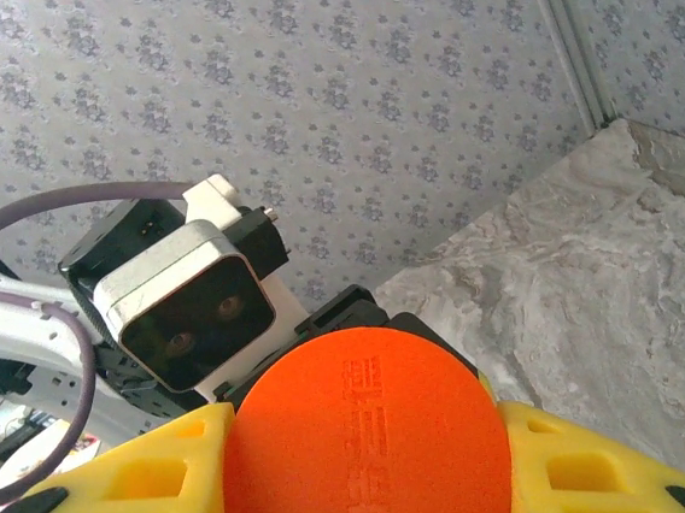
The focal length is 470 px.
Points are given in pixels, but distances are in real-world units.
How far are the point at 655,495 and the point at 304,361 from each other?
57 millimetres

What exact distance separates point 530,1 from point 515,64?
90mm

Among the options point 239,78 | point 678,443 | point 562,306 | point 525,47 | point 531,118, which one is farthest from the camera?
point 531,118

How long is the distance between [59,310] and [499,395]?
44.3cm

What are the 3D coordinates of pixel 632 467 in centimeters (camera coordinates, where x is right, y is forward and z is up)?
(4.4, 7.0, -3.2)

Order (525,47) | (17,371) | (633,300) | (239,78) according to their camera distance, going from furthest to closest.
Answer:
(525,47)
(239,78)
(633,300)
(17,371)

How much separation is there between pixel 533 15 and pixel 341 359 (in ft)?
2.608

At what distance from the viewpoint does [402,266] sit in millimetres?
886

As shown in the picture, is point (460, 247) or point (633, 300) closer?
point (633, 300)

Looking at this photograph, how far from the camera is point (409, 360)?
8.7 cm

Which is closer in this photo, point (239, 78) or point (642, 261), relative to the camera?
point (642, 261)

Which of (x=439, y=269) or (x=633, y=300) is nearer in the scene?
(x=633, y=300)

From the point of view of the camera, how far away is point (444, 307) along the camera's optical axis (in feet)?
2.241

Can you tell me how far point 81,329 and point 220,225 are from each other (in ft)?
0.667

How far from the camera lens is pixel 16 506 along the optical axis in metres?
0.064

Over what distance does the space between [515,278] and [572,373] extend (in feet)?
0.567

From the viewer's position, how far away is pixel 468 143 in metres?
0.794

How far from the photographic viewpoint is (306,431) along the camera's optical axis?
0.082 meters

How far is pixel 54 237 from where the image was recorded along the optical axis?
74.0cm

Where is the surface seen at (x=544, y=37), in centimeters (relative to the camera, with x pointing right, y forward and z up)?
(32.2, 73.2, 34.8)

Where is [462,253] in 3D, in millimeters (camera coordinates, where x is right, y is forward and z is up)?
(191, 744, 5)

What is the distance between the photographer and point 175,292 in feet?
0.432

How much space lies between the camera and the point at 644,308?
49.8 centimetres
